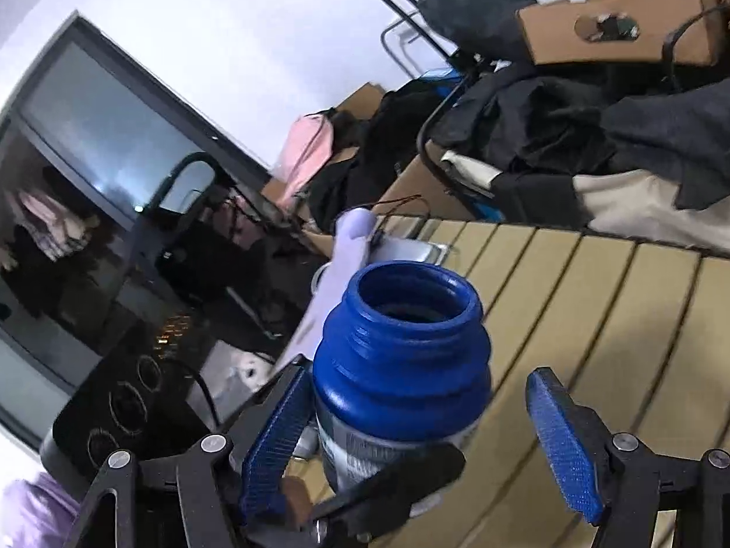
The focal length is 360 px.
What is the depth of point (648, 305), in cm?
21.7
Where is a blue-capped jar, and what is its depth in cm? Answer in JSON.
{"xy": [400, 369], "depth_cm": 10.0}
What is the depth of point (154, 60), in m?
1.144
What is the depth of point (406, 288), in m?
0.130
